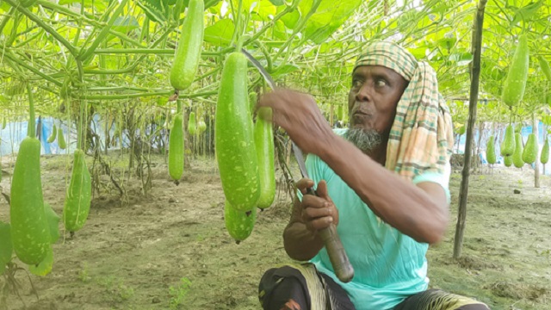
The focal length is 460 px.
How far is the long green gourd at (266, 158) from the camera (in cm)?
143.8
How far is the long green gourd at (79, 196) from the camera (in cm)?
165.8
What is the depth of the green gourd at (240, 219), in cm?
143.8
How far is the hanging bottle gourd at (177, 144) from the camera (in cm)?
206.6
